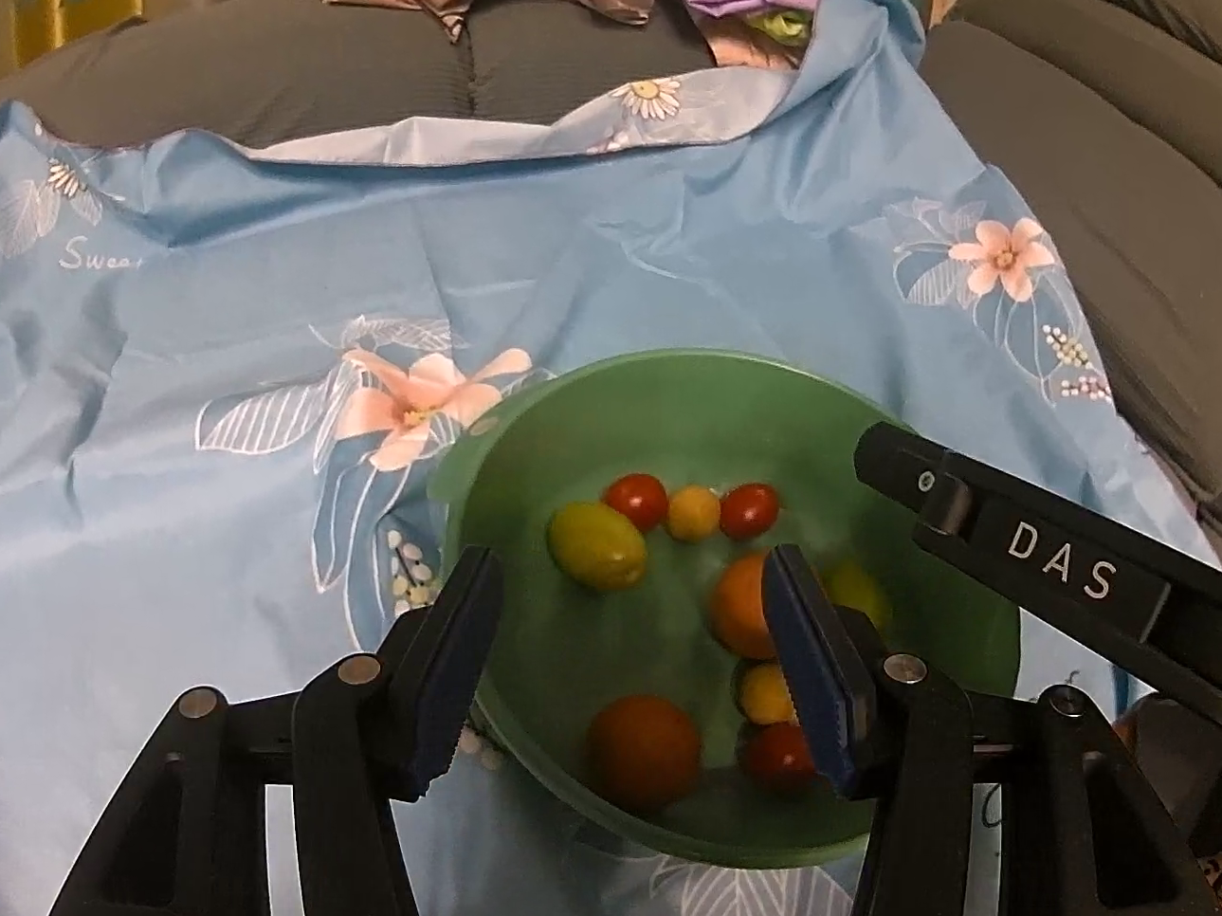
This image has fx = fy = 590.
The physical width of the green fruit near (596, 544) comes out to 44 millimetres.
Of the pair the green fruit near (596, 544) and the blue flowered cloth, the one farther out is the blue flowered cloth.
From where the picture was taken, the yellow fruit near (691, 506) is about 264 millimetres away.
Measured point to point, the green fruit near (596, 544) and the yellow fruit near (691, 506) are 53 millimetres apart.
